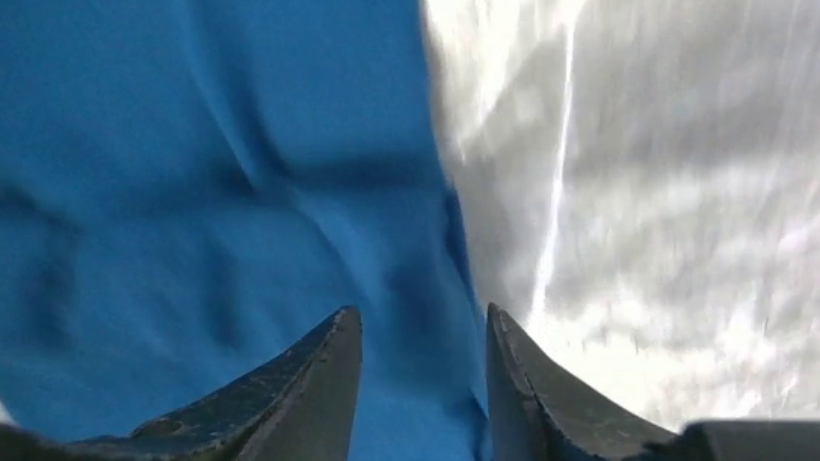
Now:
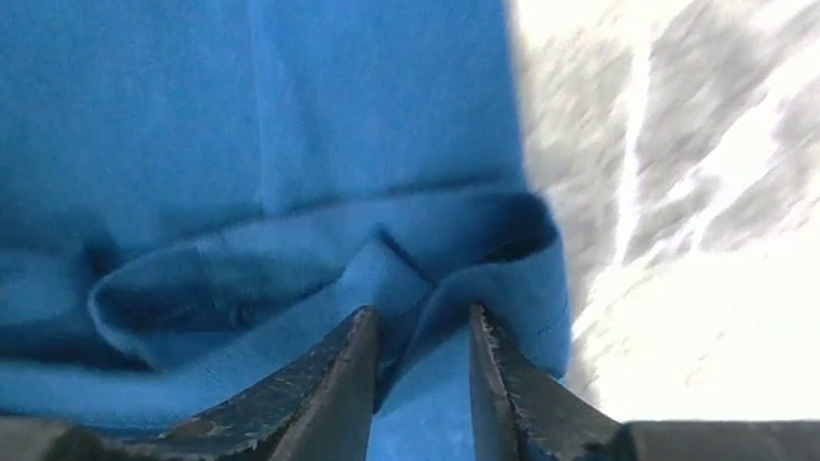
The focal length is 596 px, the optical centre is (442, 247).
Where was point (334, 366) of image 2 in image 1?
on the gripper
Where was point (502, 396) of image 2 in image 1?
on the gripper
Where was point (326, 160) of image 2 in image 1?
out of view
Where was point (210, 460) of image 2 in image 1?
on the gripper
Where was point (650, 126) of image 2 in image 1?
out of view
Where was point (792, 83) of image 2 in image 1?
out of view
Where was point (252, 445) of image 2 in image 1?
on the gripper
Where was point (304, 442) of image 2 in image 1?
on the gripper
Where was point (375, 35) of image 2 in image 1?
out of view
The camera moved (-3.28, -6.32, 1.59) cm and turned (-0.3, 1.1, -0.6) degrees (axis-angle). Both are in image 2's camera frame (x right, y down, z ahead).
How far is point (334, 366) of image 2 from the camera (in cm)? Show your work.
Same point in image 1: it moves with the camera, so can't triangulate
Estimated depth ≈ 10.4 cm
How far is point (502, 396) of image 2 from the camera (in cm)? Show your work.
Same point in image 1: it moves with the camera, so can't triangulate
Estimated depth ≈ 8.9 cm
